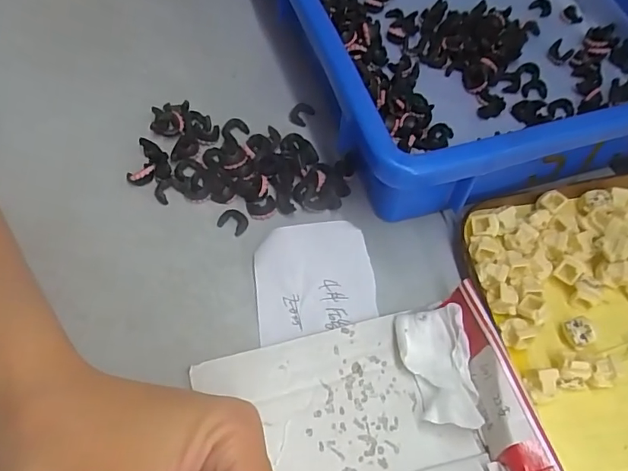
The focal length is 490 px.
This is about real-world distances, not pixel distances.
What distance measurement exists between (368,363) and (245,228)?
3.87 inches

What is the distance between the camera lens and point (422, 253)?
0.871 feet

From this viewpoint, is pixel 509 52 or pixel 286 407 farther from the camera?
pixel 509 52

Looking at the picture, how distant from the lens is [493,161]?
0.225m

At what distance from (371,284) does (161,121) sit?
0.161 meters

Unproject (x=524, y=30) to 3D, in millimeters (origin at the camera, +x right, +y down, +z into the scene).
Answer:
(150, -147, 350)

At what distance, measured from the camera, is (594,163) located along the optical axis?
0.286 m

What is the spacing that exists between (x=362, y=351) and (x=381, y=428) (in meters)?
0.035

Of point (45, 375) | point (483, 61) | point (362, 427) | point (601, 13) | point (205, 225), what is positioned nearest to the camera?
point (45, 375)

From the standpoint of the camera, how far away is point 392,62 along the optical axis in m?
0.335

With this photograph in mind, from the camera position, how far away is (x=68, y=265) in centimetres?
25.5

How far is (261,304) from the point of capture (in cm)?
24.4

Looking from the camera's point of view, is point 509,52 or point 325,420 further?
point 509,52

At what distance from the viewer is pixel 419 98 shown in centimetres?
31.2

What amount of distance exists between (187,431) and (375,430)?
9.2cm

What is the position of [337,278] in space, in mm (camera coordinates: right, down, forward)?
(12, 22, 249)

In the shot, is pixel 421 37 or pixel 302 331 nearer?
pixel 302 331

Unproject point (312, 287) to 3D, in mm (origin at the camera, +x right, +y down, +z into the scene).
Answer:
(-1, 26, 247)

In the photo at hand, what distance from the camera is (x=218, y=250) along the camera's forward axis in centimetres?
26.2

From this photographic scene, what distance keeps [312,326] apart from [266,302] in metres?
0.026

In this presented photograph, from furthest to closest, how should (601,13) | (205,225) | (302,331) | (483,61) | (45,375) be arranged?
(601,13) > (483,61) > (205,225) > (302,331) > (45,375)

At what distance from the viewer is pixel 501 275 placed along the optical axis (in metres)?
0.244

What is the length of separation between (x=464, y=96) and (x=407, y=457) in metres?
0.226
